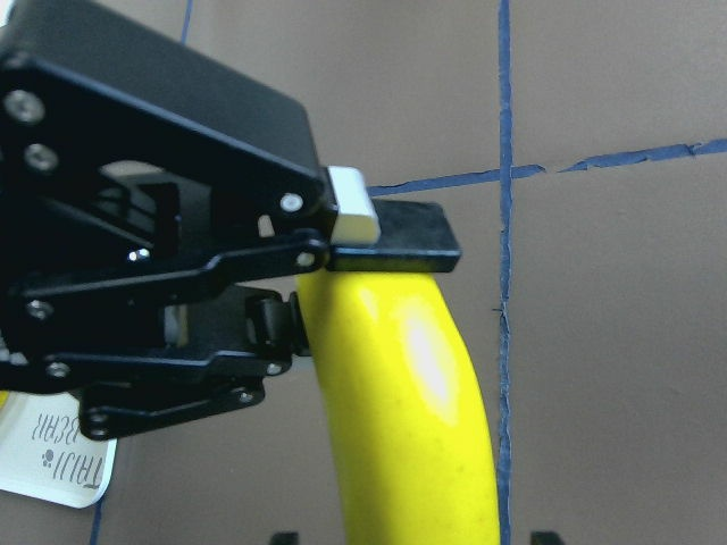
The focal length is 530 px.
> Would you say the spot at pixel [255, 179] is behind the spot at pixel [33, 464], depth-wise, from the camera's view? Yes or no?
no
> Please compute the straight-line distance between the spot at pixel [510, 372] and the spot at pixel [33, 464]. Measure in cm.
53.0
> Tell me the distance from the viewpoint to the spot at pixel [516, 23]. Measure in cm.
44.9
> how far the spot at pixel [194, 103] from the spot at pixel [516, 23]
Measure in cm.
42.3
> Where along the depth axis is the spot at pixel [520, 219], counting from the camera, in cm?
40.4
> Depth estimate for the spot at pixel [648, 123], please. Measure in cm.
37.9
